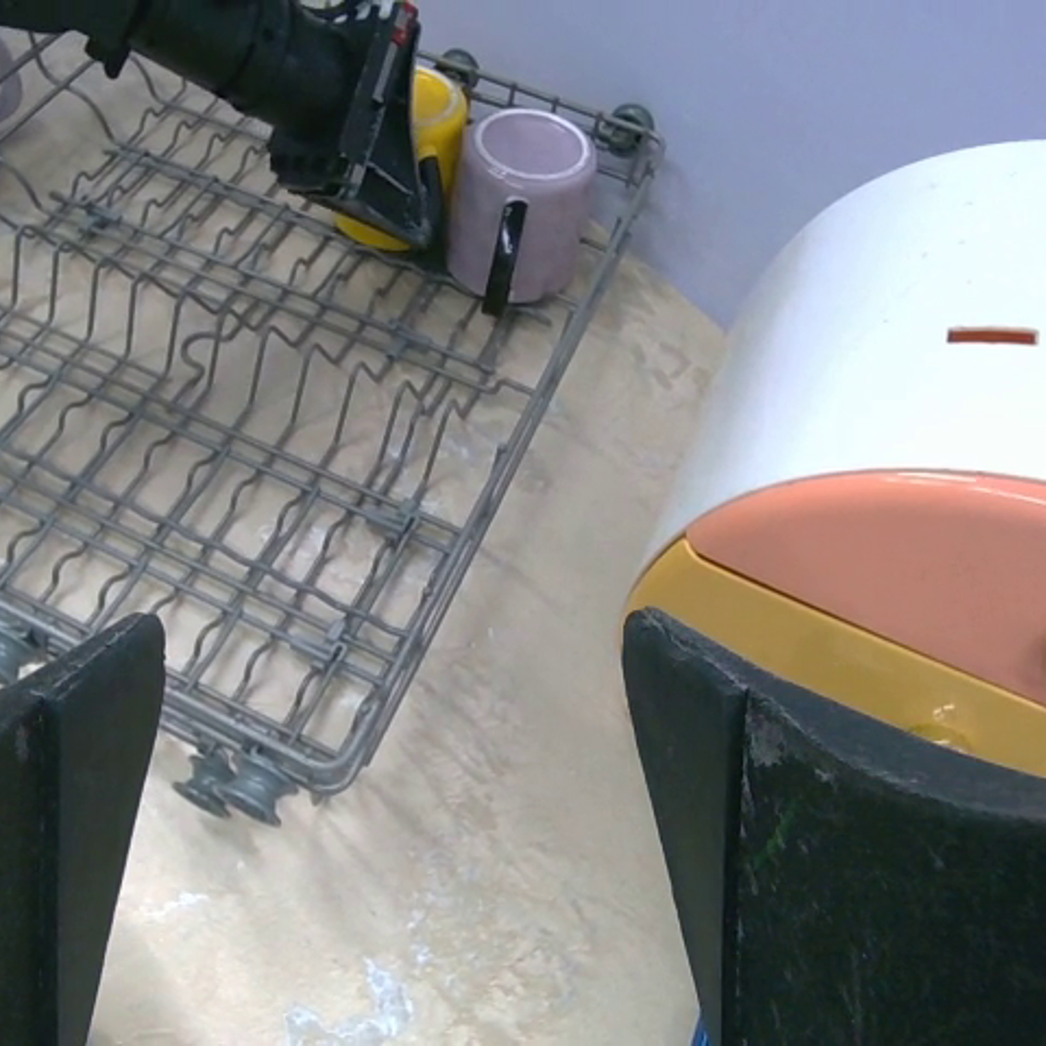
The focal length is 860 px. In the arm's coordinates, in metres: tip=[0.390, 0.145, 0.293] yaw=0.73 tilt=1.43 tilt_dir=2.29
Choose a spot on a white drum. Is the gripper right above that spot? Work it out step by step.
White drum: at (907, 371)
Going straight down, the gripper lands at: (366, 882)
Error right in the image ≈ 0.156 m
Error up in the image ≈ 0.107 m
Image right, in the arm's axes = (cos(yaw), sin(yaw)) = (cos(0.73), sin(0.73)) = (0.745, 0.667)
Image up, in the arm's axes = (-sin(yaw), cos(yaw)) = (-0.667, 0.745)
Move = error right · image right + error up · image up = 0.156 · (0.745, 0.667) + 0.107 · (-0.667, 0.745) = (0.045, 0.184) m
Goal = tip + move = (0.390, 0.145) + (0.045, 0.184) = (0.435, 0.329) m
Distance to move = √(0.045² + 0.184²) = 0.189 m
Lined up (within 0.02 m)? 0.189 ≥ 0.02, so no
